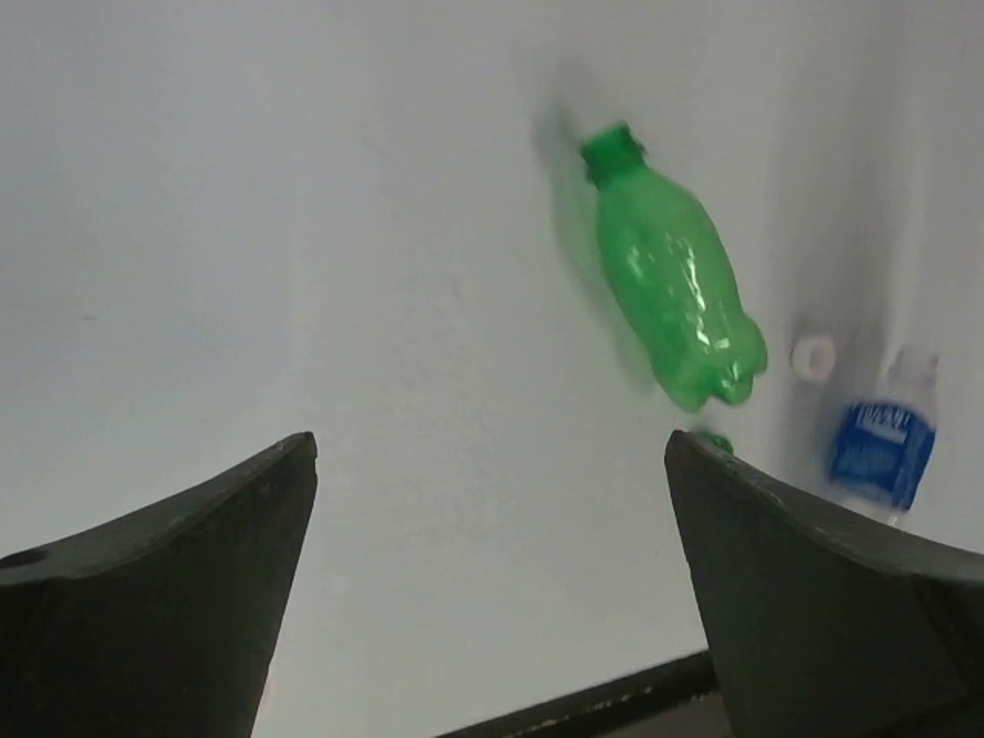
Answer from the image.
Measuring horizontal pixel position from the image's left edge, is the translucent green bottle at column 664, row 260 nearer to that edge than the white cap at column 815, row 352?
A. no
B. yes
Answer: B.
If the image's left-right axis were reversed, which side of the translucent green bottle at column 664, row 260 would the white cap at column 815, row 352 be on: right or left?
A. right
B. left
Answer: B.
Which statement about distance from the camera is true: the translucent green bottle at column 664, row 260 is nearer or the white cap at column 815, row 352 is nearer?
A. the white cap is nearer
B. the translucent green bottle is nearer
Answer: B.
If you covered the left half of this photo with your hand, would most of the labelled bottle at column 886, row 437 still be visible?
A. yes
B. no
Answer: A.
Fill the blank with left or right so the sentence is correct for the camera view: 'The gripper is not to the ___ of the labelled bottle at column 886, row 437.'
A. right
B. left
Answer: A.
